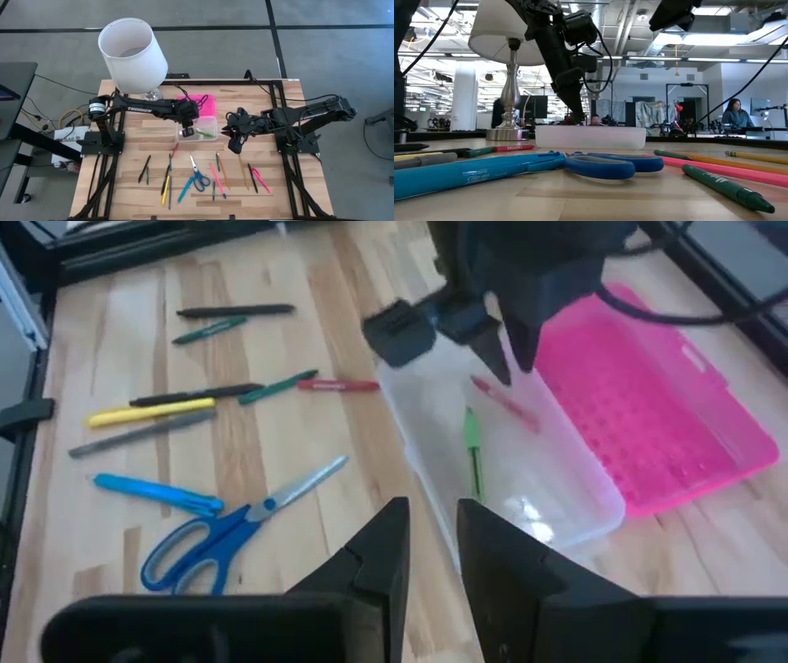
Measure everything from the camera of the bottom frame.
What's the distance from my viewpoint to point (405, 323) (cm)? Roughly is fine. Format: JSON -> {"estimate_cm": 24}
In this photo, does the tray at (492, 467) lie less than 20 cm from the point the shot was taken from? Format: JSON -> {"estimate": false}
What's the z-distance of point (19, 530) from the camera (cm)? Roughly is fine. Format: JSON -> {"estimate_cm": 37}
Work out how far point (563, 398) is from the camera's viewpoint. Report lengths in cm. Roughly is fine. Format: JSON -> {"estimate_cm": 38}
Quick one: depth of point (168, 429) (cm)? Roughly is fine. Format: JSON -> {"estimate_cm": 40}
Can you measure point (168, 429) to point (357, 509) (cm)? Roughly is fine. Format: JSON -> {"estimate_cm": 22}
